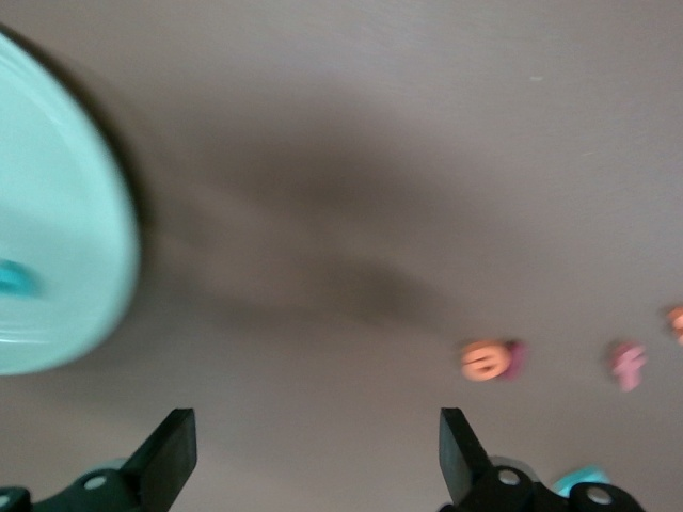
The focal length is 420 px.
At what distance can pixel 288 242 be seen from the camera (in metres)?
0.232

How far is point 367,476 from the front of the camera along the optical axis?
310 mm

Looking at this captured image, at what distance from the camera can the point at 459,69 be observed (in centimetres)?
19.5

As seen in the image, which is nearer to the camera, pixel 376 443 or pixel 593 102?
pixel 593 102

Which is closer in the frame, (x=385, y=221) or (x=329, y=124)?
(x=329, y=124)

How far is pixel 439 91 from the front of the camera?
0.652ft

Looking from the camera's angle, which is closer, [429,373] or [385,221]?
[385,221]

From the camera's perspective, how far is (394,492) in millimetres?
318

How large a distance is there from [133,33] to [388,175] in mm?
137

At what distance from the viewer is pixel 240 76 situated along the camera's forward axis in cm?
19.6

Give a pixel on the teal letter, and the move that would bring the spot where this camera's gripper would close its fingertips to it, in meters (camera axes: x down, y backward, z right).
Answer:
(16, 280), offset (-0.051, -0.068, -0.176)

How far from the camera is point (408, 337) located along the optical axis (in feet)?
0.847

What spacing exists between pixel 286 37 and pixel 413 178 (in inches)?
3.58

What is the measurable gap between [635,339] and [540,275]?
8.2 centimetres

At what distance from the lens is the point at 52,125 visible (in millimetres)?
199

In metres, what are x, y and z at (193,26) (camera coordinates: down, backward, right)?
(-0.107, -0.188, -0.069)

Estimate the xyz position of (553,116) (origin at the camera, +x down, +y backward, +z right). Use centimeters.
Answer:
(-7.1, -20.4, 10.3)

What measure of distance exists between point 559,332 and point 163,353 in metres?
0.250
